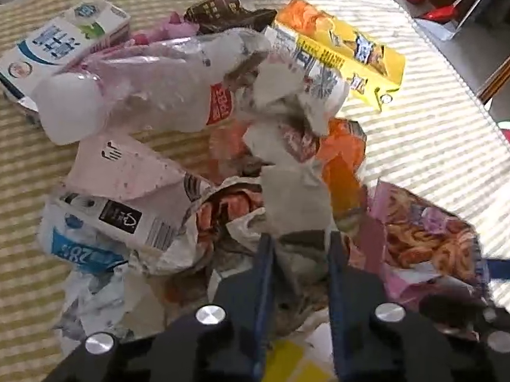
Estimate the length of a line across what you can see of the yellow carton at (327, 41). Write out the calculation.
True size ≈ 13.0 cm
Endpoints: (281, 10), (398, 88)
Apparent size = √((398 − 281)² + (88 − 10)²) = 141 px
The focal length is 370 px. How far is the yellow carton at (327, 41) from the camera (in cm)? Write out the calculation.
Distance = focal length × true size / apparent size = 370 × 13.0 / 141 = 34.1 cm
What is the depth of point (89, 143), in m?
0.167
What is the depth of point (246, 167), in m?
0.177
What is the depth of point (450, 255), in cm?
20.5
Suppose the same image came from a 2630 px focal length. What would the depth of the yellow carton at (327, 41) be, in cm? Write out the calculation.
Distance = focal length × true size / apparent size = 2630 × 13.0 / 141 = 242.5 cm
